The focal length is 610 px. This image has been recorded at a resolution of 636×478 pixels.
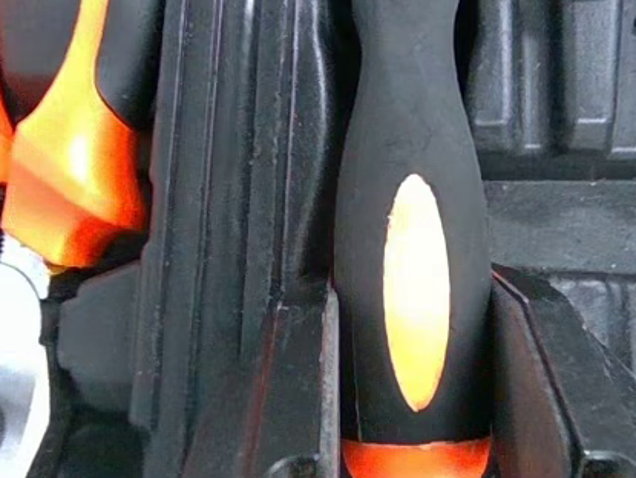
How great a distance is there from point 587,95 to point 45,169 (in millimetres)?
86

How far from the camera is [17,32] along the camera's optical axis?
106 millimetres

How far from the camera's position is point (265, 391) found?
2.61 inches

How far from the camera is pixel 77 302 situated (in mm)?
98

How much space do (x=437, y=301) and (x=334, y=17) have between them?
0.053 m

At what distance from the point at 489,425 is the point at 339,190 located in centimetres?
3.8

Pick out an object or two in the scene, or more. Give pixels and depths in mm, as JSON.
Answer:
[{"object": "screwdriver handle", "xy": [414, 221], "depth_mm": 77}]

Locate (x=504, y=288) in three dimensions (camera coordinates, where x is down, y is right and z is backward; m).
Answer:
(0.007, 0.026, -0.081)

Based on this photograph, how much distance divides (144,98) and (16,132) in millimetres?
20

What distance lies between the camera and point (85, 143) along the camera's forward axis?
97mm

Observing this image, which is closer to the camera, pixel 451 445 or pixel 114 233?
pixel 451 445

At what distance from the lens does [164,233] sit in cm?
9.4

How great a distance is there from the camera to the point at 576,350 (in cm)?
6.8

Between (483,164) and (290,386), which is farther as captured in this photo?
(483,164)

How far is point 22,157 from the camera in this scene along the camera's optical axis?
9.7 centimetres

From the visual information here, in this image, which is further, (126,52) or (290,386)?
(126,52)

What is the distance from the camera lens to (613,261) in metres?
0.098

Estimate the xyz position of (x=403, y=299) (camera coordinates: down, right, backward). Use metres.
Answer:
(0.008, 0.011, -0.076)
